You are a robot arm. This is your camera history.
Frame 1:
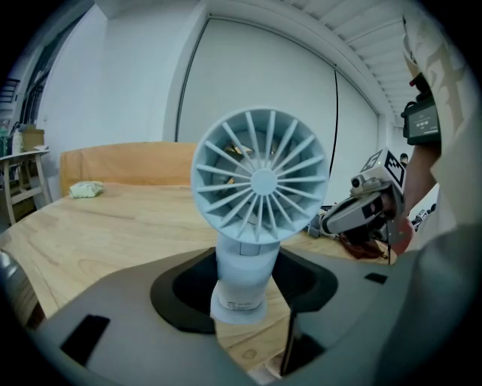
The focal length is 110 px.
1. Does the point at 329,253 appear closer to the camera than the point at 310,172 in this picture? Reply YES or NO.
NO
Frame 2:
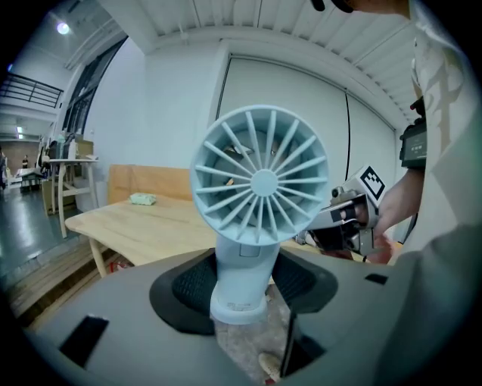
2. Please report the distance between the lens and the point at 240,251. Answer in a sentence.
Looking through the camera, the point at 240,251 is about 71 mm away.
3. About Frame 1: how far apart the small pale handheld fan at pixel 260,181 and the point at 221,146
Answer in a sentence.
From the small pale handheld fan at pixel 260,181 to the point at 221,146 it is 31 mm.
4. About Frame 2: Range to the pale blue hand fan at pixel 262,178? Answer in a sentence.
The scene depth at the pale blue hand fan at pixel 262,178 is 58 mm.
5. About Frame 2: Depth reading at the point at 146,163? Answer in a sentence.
Relative to the camera, the point at 146,163 sits at a depth of 954 mm.
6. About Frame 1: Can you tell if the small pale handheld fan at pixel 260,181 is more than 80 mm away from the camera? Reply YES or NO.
NO
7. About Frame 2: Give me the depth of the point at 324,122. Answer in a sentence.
The estimated depth of the point at 324,122 from the camera is 1125 mm.
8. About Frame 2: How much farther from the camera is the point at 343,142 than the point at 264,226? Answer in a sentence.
The extra depth of the point at 343,142 over the point at 264,226 is 1087 mm.
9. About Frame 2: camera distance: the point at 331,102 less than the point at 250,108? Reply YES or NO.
NO
